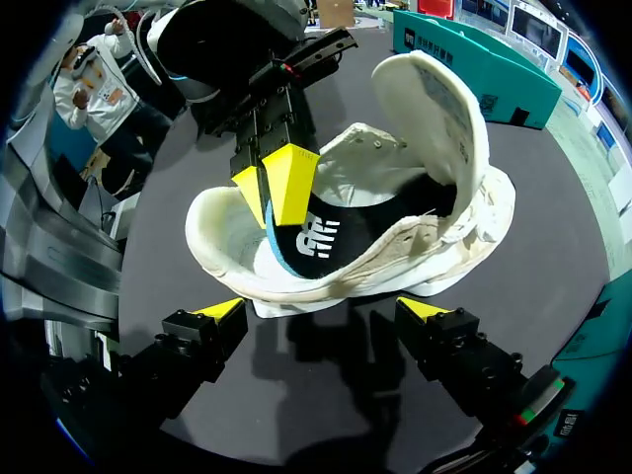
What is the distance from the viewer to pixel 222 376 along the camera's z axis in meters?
0.156

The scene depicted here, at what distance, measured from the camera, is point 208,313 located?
8.1 cm

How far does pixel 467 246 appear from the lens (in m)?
0.127

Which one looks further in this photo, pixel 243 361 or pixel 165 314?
pixel 165 314

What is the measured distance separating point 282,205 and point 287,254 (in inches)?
1.12

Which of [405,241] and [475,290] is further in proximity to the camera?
[475,290]

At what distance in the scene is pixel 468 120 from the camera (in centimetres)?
4.5

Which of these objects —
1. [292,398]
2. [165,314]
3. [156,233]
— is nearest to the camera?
[292,398]

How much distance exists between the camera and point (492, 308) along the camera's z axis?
14.7 cm

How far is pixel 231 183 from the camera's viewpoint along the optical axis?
257mm

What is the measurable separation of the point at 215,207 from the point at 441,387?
236mm

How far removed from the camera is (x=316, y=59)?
0.096 meters

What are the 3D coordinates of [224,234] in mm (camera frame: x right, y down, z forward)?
(-57, 4, 115)

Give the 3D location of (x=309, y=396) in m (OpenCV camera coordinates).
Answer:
(-0.010, 0.153, 0.143)

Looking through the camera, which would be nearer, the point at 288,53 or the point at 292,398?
the point at 288,53

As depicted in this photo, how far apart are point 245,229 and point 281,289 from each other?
55 mm

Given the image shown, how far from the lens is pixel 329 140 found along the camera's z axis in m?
0.265

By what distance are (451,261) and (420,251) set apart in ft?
0.180

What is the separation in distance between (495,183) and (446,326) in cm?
15.0

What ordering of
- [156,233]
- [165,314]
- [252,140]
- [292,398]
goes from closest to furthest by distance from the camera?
[252,140] → [292,398] → [165,314] → [156,233]

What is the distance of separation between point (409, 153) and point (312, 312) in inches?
5.97

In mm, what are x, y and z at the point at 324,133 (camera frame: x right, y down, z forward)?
(5, -130, 272)

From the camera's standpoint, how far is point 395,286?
5.04 inches
